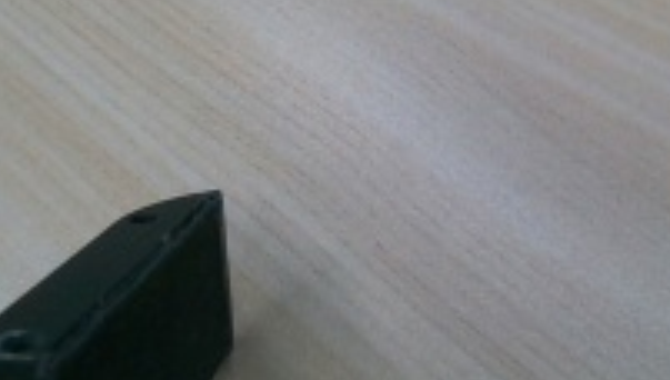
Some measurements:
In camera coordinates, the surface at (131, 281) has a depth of 0.067 metres.
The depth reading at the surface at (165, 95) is 0.128 metres.
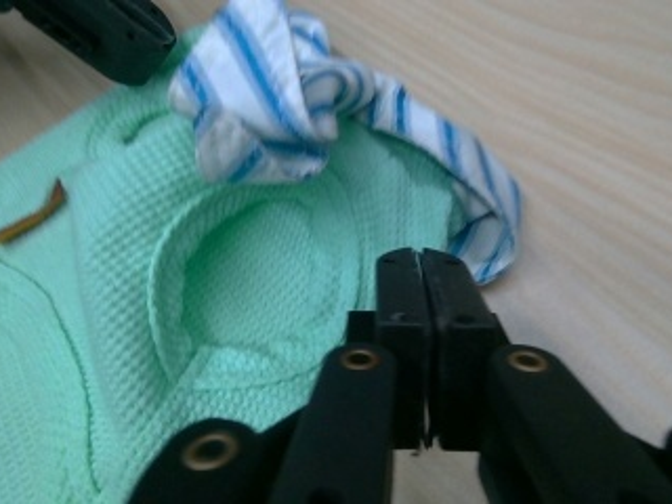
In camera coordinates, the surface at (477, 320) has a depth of 0.073 metres.
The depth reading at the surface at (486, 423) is 0.069 metres.
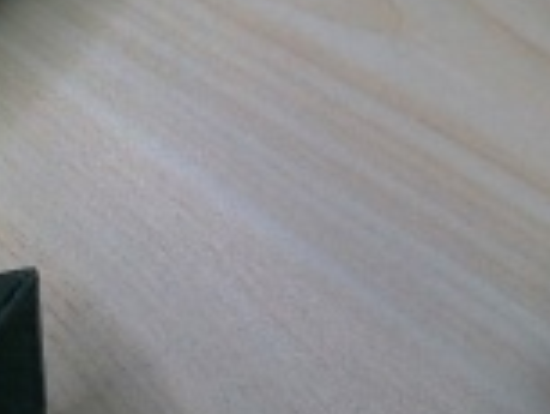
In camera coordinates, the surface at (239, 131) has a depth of 0.131 metres.
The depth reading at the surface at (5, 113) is 0.131 metres.
